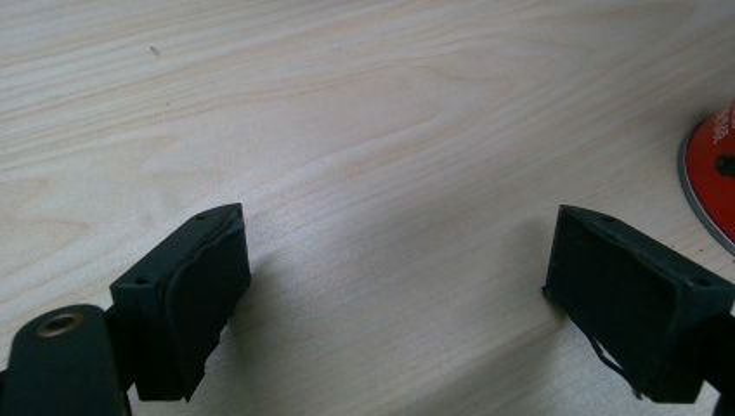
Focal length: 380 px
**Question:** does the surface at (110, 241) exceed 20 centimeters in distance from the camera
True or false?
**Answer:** false

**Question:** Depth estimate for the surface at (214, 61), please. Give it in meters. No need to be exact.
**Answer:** 0.14 meters

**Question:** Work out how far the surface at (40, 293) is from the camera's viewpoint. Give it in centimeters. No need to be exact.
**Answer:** 10 centimeters

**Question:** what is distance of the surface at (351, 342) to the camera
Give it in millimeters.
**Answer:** 97 millimeters

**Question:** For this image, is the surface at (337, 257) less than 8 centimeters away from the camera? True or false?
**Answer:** false

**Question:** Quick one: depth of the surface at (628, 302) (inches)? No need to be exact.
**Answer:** 3 inches

